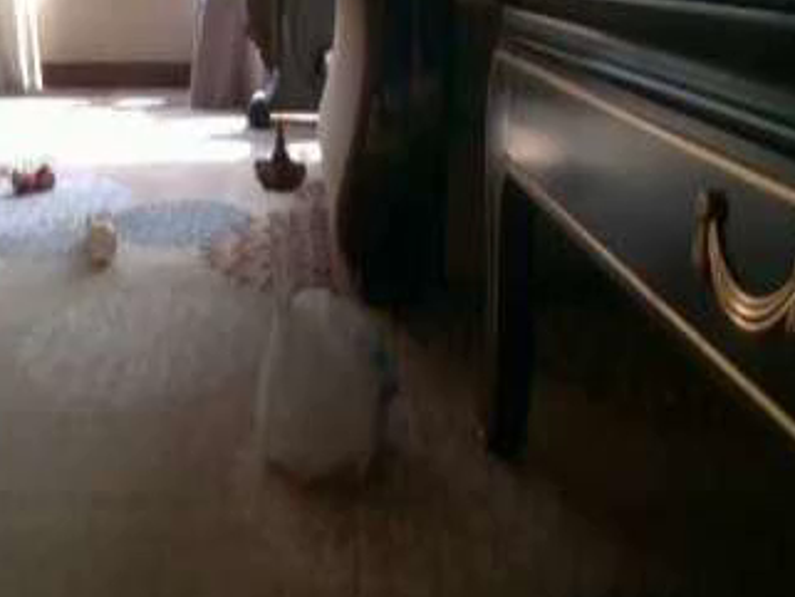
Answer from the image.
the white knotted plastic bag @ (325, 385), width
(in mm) Roughly 173mm.
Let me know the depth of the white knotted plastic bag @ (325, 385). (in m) Roughly 1.040m.
